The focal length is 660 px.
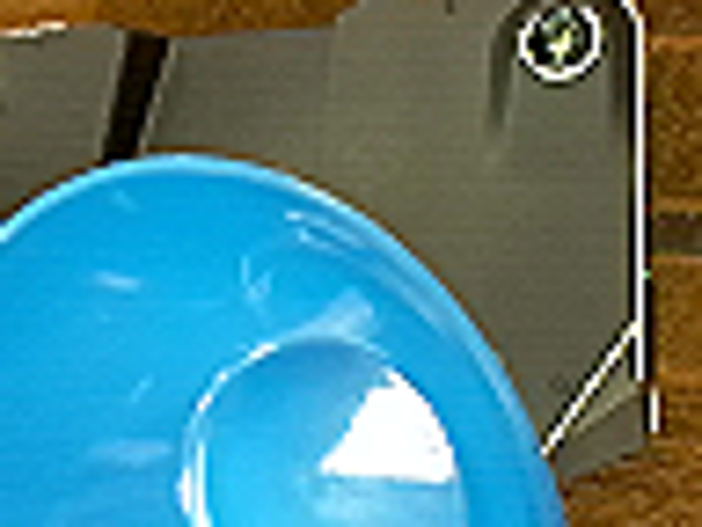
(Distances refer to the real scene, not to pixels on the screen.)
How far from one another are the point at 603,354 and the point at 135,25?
2.593 ft

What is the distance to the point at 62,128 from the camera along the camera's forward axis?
1.923ft

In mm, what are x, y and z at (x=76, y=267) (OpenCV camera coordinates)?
(-65, 1, 170)

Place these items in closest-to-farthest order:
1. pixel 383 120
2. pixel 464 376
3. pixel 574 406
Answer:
pixel 464 376
pixel 574 406
pixel 383 120

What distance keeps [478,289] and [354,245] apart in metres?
0.281

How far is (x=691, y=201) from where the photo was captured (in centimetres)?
63.0

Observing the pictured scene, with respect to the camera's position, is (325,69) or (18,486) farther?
(325,69)

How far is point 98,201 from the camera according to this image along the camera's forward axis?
0.154 m

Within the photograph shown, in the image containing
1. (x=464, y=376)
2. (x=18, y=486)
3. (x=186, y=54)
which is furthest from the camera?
(x=186, y=54)

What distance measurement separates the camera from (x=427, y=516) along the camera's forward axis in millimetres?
166

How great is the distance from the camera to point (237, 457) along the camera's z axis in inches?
7.63

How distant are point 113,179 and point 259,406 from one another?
0.076 m

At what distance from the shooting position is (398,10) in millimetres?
481

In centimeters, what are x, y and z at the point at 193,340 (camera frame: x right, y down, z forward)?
(-4.5, 2.2, 19.8)

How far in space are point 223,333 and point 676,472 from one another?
564mm

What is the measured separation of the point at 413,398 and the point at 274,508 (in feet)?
0.202

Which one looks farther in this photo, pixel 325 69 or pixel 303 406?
pixel 325 69

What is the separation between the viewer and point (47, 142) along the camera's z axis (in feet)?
1.931

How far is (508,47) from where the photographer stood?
445 millimetres

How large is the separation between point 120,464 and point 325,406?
0.187 ft

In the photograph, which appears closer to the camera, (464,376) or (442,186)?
(464,376)

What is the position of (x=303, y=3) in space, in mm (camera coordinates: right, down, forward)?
(-55, -317, 832)

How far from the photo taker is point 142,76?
1.951 ft
